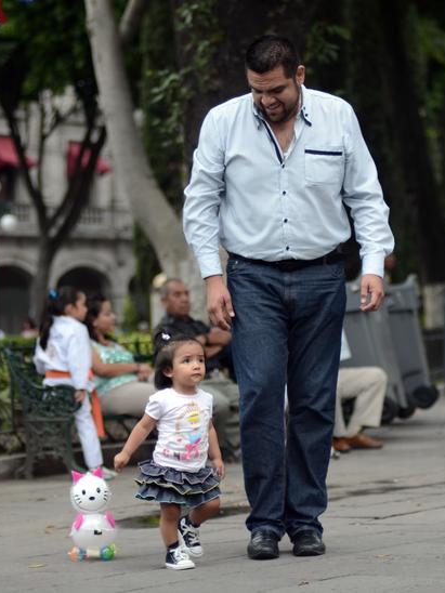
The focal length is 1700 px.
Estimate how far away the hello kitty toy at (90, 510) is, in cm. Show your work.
Endpoints: (93, 472), (93, 558)
Real span ≈ 35.3 cm
Span in the image = 558 - 472 = 86 px
Distance from the camera = focal length × real span / span in the image = 1700 × 35.3 / 86 = 697.8 cm
